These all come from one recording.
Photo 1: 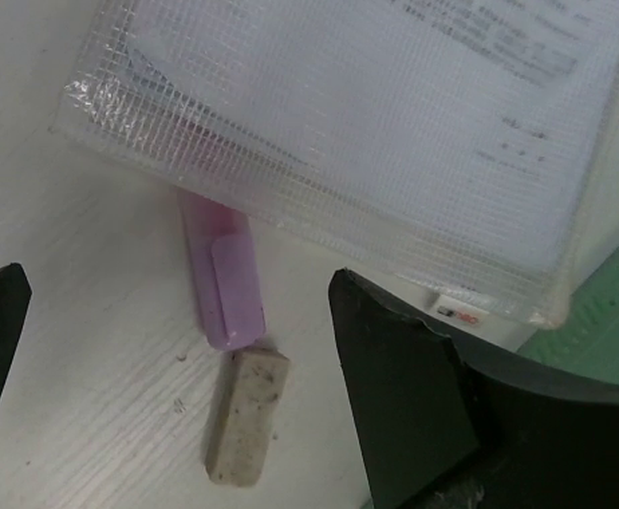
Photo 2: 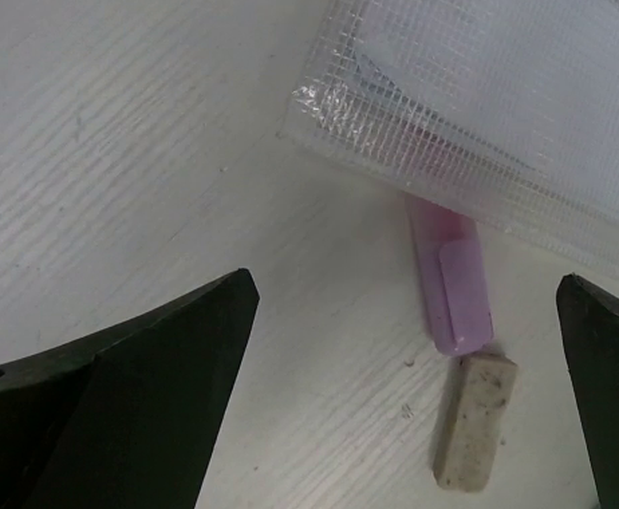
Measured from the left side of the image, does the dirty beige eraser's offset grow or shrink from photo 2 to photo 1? Shrink.
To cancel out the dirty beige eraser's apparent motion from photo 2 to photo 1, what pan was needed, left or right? Left.
